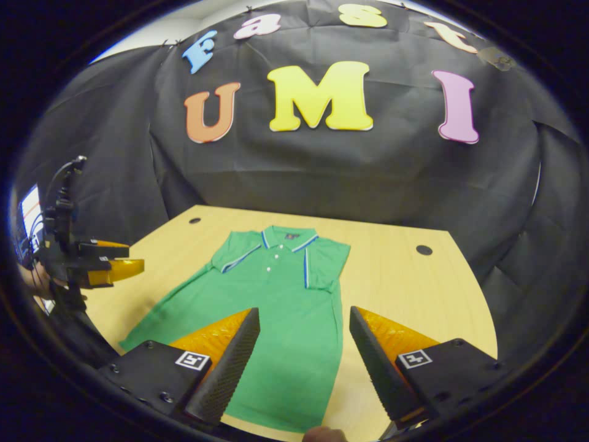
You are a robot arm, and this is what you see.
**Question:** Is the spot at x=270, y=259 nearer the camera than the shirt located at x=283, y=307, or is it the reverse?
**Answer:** The shirt located at x=283, y=307

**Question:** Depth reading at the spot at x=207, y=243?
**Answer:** Approximately 60.4 cm

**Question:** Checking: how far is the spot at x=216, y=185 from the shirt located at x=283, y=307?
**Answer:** Approximately 66.3 cm

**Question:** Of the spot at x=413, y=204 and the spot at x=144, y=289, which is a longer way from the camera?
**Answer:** The spot at x=413, y=204

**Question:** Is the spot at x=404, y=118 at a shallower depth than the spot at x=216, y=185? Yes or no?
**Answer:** Yes

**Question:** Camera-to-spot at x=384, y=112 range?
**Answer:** Approximately 45.8 cm

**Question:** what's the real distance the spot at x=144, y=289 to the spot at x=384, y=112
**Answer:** Approximately 89.8 cm

